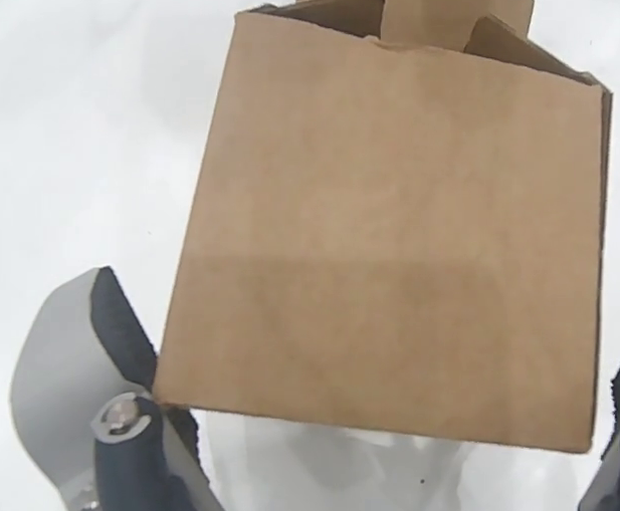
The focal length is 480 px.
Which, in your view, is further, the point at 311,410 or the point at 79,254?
the point at 79,254

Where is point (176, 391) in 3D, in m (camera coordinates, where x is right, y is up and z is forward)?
(-0.023, -0.023, 0.087)

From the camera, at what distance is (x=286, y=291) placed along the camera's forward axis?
92 mm

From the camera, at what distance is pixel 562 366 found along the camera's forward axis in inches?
3.36

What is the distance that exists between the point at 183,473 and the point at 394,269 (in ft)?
0.167

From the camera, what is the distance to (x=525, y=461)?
15.1 cm

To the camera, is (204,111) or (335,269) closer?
(335,269)

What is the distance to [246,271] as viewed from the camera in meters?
0.093

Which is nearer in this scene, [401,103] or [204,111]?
[401,103]

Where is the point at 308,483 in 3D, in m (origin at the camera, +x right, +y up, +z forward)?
(-0.001, -0.075, 0.157)

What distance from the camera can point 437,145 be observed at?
98 millimetres

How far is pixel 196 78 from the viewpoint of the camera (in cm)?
20.6

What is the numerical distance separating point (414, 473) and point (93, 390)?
0.111 meters

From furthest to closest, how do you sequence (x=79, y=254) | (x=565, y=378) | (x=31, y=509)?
(x=79, y=254) → (x=31, y=509) → (x=565, y=378)

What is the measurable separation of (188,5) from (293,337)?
181 mm

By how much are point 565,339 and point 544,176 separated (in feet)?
0.113

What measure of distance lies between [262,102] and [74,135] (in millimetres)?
130

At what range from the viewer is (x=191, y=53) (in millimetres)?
209

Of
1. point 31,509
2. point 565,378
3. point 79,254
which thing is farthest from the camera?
point 79,254

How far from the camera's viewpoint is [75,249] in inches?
7.46

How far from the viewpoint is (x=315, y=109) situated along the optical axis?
10.1 cm

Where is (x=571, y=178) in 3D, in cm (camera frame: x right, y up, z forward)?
(5.5, 1.7, 9.4)

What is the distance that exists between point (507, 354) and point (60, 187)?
176 millimetres
